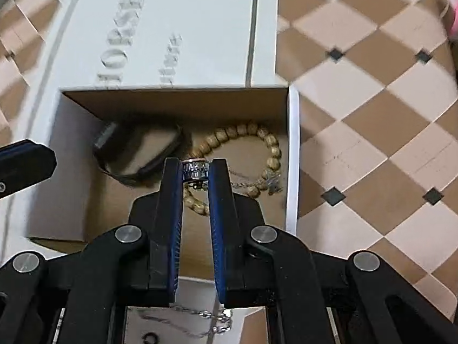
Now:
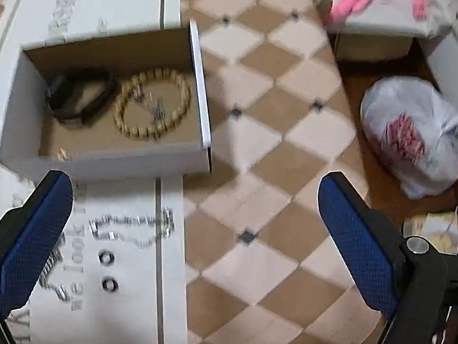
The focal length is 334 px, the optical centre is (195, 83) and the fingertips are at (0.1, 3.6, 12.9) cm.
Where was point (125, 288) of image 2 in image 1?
out of view
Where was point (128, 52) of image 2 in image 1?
[203, 104]
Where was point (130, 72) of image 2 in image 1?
[205, 125]
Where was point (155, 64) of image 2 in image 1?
[239, 118]
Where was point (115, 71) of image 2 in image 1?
[187, 121]
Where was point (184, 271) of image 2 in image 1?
out of view
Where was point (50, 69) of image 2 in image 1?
[101, 110]
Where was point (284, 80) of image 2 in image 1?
[399, 154]
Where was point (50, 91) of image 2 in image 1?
[99, 143]
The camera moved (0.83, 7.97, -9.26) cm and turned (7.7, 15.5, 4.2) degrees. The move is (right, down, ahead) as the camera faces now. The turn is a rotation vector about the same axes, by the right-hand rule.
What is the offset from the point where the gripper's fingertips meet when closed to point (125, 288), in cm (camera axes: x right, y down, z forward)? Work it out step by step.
Same point in image 1: out of view, so can't triangulate
Depth by eye ≈ 24.2 cm
Right of the camera ≈ -6.0 cm
Down from the camera ≈ 17.4 cm
Offset = (right, down, depth) - fingertips = (-6.0, 17.4, 24.2) - (0.1, 3.6, 12.9) = (-6.1, 13.8, 11.3) cm
If I closed now, would that point be between the fingertips? no
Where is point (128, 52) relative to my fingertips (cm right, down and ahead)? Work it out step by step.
Same point in image 1: (203, 104)
Lens distortion: small
Without the rotation = (203, 104) rotated by (-7.7, -15.5, -4.2) degrees = (114, 154)
Parallax in y = 154 - 52 = 102 px
Pixels from centre = 154 - 83 = 71 px
Depth = (focal length * move down - pixels from centre * move ahead) / parallax = (334 * 7.97 - 71 * (-9.26)) / 102 = (2661.98 - (-657.46)) / 102 = 3319.44 / 102 = 32.5 cm
Right of the camera = (x - centre x) * depth / focal length = (128 - 195) * 32.5 / 334 = -6.5 cm
Down from the camera = (y - centre y) * depth / focal length = (52 - 83) * 32.5 / 334 = -3.0 cm
Offset = (right, down, depth) - fingertips = (-6.5, -3.0, 32.5) - (0.1, 3.6, 12.9) = (-6.6, -6.6, 19.6) cm
If I closed now, would that point be between the fingertips? no
